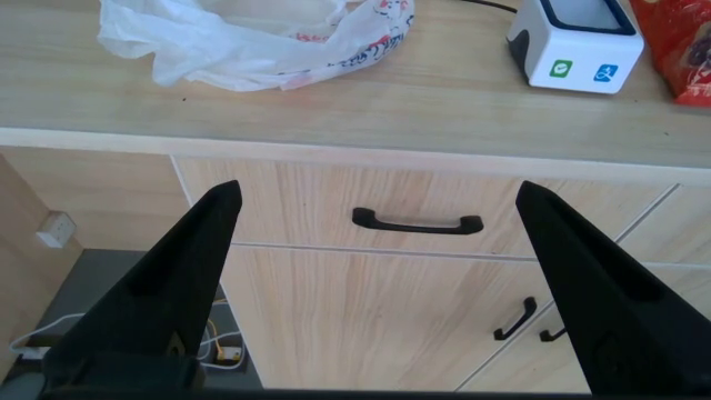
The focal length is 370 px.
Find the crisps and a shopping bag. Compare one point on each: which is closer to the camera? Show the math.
Crisps: at (683, 45), depth ~ 39.4 cm
Shopping bag: at (267, 40), depth ~ 28.1 cm
Depths: 28.1 < 39.4
Closer to the camera: shopping bag
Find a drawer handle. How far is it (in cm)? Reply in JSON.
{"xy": [418, 229], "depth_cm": 35.4}
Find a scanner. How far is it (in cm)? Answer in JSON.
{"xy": [576, 45], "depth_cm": 35.1}
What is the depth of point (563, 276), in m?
0.102
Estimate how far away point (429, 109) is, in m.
0.340
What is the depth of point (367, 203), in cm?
34.8
